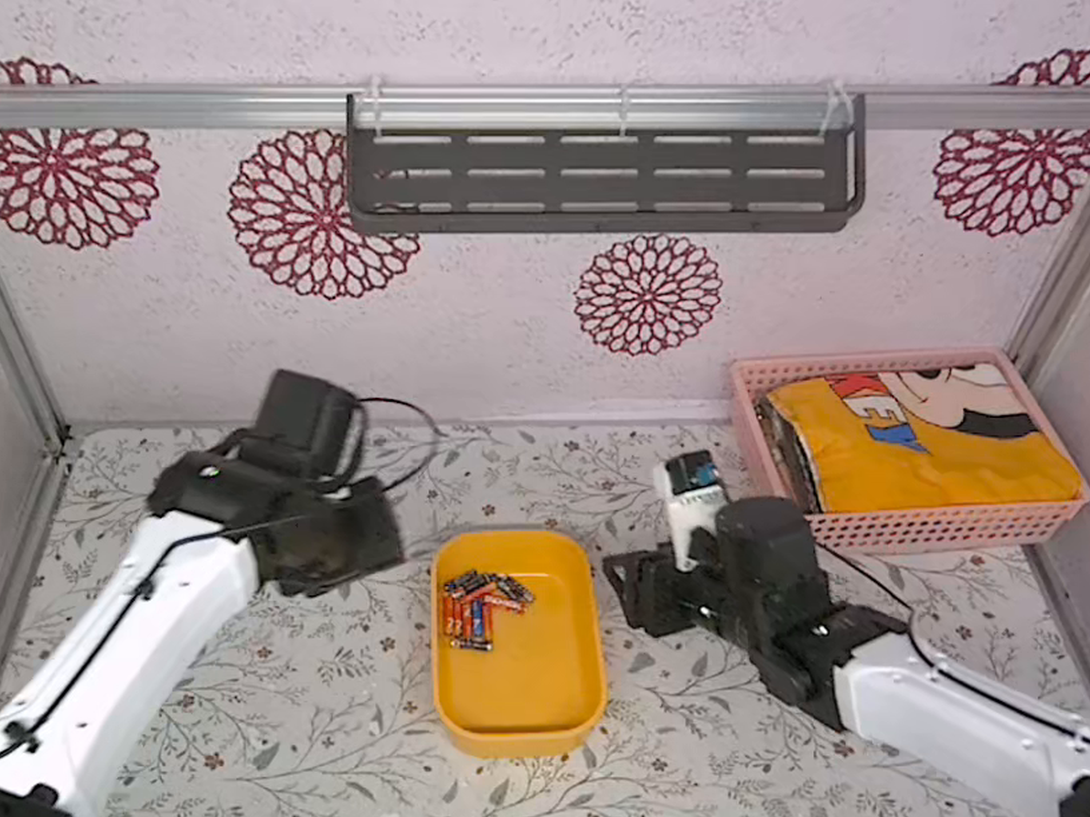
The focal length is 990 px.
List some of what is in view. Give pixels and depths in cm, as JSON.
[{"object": "yellow cartoon folded shirt", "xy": [910, 439], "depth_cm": 112.2}]
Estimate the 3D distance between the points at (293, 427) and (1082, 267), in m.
0.916
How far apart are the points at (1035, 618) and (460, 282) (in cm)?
72.8
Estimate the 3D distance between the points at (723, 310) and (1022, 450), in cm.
36.4
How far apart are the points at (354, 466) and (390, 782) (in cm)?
36.9
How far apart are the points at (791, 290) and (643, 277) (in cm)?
17.6
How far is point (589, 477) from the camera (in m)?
1.195
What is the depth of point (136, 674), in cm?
49.0
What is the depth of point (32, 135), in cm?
98.3
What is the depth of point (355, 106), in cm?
92.9
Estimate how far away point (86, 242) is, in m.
1.079
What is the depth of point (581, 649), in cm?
101.8
